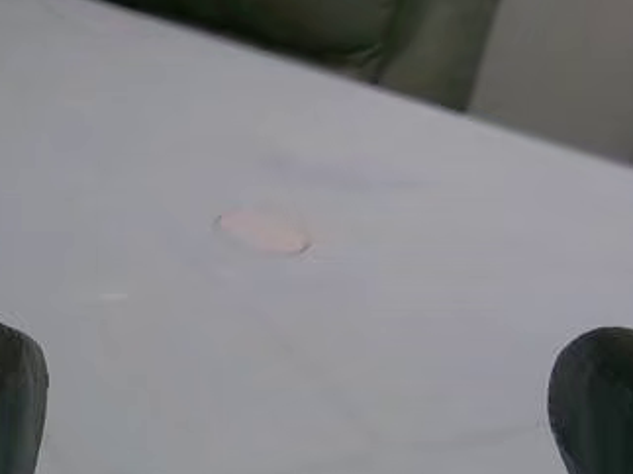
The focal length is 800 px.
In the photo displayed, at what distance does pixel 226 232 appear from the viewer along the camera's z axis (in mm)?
407

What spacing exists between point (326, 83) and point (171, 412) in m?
0.623

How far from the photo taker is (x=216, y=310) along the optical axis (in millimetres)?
338

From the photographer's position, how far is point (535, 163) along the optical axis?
0.821m

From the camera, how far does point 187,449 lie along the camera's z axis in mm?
255

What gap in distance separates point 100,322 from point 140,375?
0.036 metres

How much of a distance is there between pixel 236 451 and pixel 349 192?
270 mm

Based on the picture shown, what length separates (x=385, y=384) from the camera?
1.056 ft

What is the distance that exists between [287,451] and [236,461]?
0.065 ft

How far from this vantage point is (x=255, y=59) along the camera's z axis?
0.853 m

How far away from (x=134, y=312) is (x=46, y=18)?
594 mm

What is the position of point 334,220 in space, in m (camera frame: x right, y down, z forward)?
(0.009, -0.009, 0.460)

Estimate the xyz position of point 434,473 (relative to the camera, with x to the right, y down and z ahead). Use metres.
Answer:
(0.041, 0.083, 0.279)

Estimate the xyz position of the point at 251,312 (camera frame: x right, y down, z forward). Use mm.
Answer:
(-29, 33, 345)

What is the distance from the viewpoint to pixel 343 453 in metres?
0.276

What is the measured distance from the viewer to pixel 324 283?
38.7 cm

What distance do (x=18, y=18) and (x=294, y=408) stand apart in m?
0.644

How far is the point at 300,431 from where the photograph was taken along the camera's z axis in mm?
280
